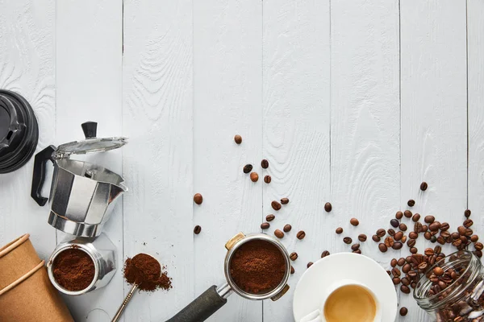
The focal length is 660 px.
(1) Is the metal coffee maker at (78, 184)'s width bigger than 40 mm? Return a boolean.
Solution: true
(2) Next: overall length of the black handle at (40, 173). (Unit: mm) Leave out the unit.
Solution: 61
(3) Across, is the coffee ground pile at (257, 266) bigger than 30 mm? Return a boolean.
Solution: true
